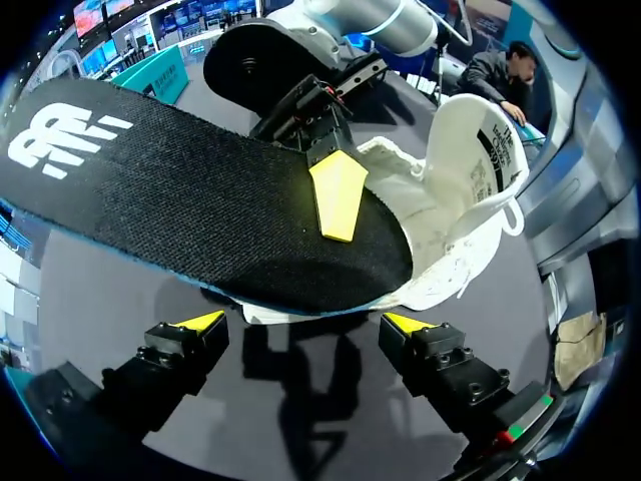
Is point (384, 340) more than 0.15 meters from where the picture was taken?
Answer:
no
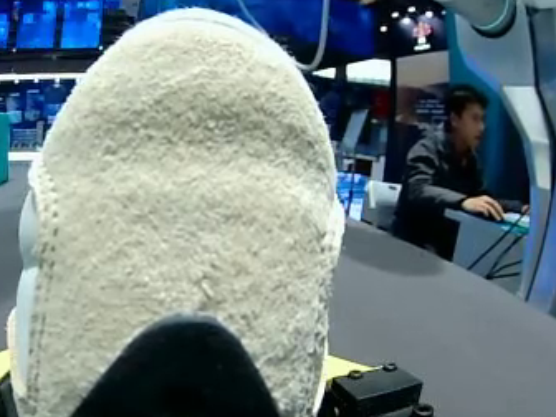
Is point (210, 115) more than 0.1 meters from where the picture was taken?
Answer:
no
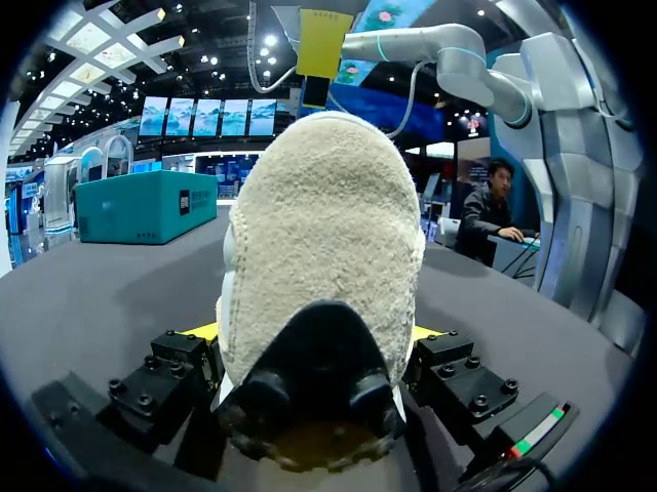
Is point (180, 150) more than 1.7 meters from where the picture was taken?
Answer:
yes
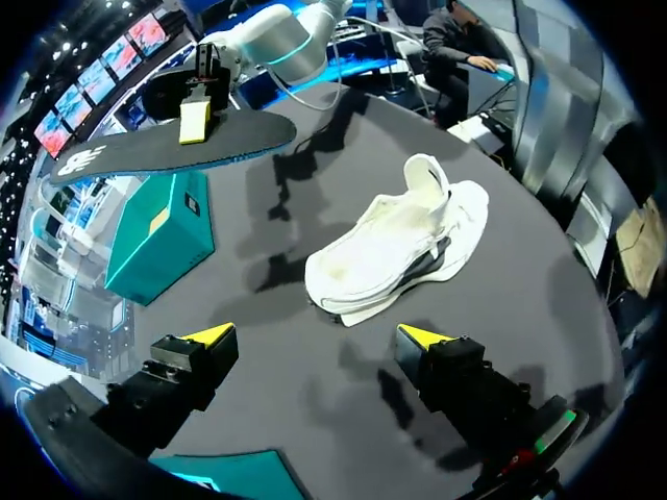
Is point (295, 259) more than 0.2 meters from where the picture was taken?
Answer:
yes
